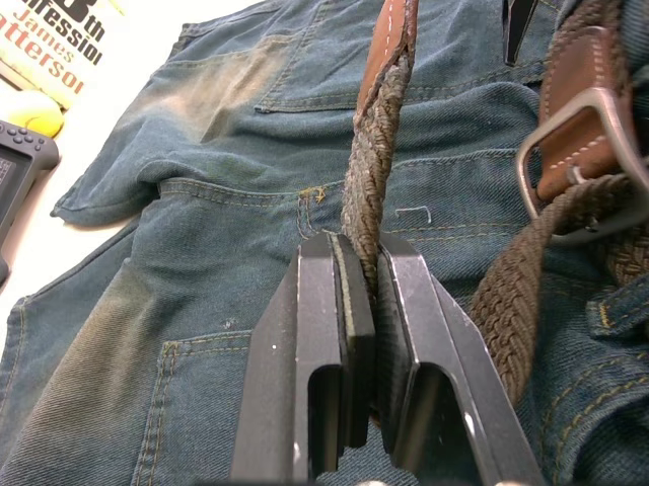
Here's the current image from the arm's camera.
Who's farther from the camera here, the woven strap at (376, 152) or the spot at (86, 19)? the spot at (86, 19)
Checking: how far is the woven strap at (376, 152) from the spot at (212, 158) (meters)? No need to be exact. 0.21 meters
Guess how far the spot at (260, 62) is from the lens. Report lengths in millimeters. 343 millimeters
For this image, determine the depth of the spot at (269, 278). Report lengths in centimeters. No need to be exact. 22 centimeters
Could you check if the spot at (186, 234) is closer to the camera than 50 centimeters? yes
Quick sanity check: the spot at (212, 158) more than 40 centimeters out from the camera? no
